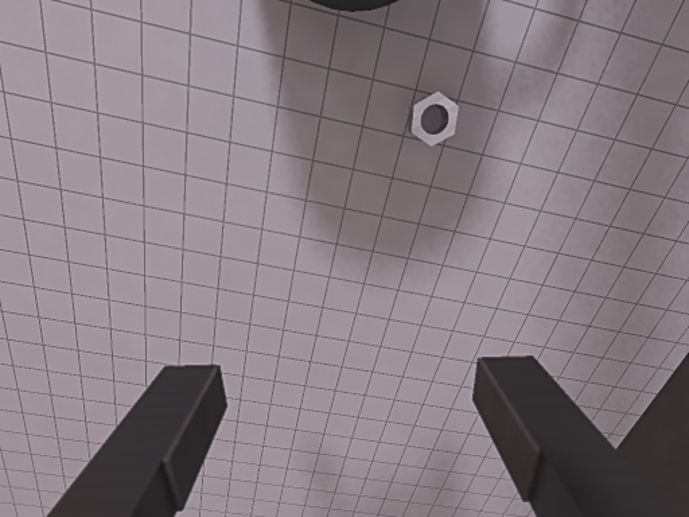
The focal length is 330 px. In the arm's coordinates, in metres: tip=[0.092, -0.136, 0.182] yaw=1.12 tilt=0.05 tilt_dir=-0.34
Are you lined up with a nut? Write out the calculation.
Nut: pixel (446, 123)
Where the gripper would land: (344, 250)
Error right in the image ≈ 0.048 m
Error up in the image ≈ 0.062 m
Image right, in the arm's axes = (cos(yaw), sin(yaw)) = (cos(1.12), sin(1.12)) = (0.436, 0.900)
Image up, in the arm's axes = (-sin(yaw), cos(yaw)) = (-0.900, 0.436)
Move = error right × image right + error up × image up = 0.048 × (0.436, 0.900) + 0.062 × (-0.900, 0.436) = (-0.035, 0.070) m
New position = tip + move = (0.092, -0.136) + (-0.035, 0.070) = (0.057, -0.066) m
Length of the move = √((-0.035)² + 0.070²) = 0.078 m
Lined up (within 0.02 m)? 0.078 ≥ 0.02, so no
